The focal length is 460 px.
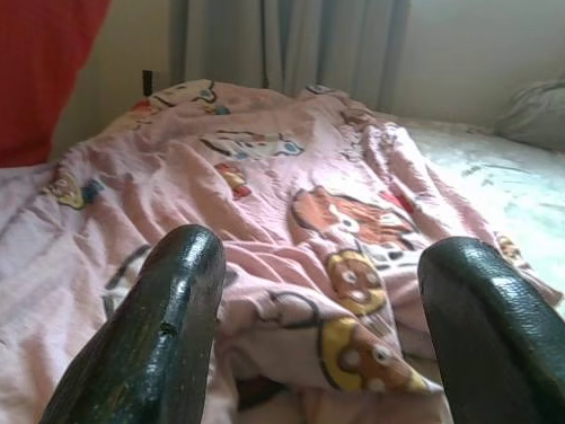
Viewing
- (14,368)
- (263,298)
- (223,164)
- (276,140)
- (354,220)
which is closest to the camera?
(263,298)

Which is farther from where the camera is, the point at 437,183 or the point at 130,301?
the point at 437,183

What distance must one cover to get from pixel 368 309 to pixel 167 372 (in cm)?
35.2

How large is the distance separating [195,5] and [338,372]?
133.3 centimetres

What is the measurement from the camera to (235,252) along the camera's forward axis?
0.449m

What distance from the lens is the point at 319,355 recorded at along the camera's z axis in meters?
0.298

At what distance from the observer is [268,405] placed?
0.316 metres

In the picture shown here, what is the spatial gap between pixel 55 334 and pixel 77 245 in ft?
0.493

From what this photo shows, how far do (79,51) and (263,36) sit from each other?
35.17 inches

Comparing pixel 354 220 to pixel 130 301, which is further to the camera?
pixel 354 220

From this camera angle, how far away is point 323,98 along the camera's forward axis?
1.189m

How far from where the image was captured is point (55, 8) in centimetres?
56.5

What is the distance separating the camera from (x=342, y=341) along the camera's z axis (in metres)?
0.296

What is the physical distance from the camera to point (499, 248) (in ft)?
2.090

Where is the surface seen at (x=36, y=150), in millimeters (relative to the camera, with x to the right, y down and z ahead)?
(-375, -93, 702)

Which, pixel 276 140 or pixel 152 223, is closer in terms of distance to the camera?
pixel 152 223

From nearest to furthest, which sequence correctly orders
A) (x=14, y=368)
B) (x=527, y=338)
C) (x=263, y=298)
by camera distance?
(x=527, y=338), (x=263, y=298), (x=14, y=368)

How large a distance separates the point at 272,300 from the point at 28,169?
52.4cm

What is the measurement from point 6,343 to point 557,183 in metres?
1.127

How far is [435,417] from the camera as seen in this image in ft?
0.978

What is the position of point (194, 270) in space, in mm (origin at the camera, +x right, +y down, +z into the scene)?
(-16, 11, 83)

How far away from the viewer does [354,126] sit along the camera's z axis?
3.626ft

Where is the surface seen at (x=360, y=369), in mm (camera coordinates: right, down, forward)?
(52, 104, 295)
